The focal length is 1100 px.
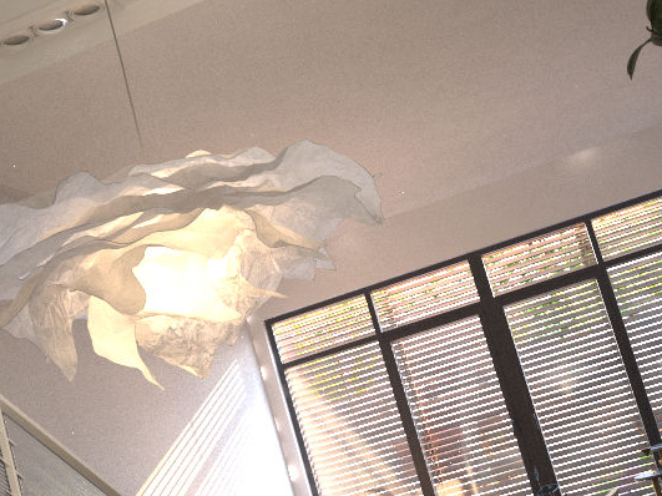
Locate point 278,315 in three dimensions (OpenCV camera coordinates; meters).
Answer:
(-0.55, 0.71, 11.46)

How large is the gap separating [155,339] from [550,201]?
27.6 feet

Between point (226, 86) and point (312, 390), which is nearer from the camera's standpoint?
point (226, 86)

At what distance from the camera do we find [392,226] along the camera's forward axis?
36.6 feet

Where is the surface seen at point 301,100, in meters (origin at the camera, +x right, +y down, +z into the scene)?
(-0.19, -0.91, 6.90)

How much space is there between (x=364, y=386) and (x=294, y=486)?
4.06ft

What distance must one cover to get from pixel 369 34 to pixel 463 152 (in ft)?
10.5

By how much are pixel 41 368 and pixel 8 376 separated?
431mm

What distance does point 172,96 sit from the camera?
6.23 metres

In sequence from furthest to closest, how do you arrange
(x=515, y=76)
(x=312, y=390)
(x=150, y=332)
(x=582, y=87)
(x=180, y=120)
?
(x=312, y=390) > (x=582, y=87) > (x=515, y=76) > (x=180, y=120) > (x=150, y=332)

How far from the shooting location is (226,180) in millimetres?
2244

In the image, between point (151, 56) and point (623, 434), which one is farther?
point (623, 434)

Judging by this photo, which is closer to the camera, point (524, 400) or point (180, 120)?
point (180, 120)

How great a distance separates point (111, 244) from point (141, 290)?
4.7 inches

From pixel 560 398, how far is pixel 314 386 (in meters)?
2.49

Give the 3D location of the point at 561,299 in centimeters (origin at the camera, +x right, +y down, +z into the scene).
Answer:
(225, 51, 1078)

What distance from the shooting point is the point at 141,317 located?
253 cm

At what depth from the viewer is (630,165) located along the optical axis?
10.6 m

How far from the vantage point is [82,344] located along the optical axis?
7758 millimetres

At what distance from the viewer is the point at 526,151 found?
32.2ft

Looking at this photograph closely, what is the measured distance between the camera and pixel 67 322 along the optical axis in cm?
267

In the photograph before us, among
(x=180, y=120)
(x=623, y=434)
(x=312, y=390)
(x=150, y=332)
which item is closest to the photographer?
(x=150, y=332)

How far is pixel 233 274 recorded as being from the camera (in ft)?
9.32
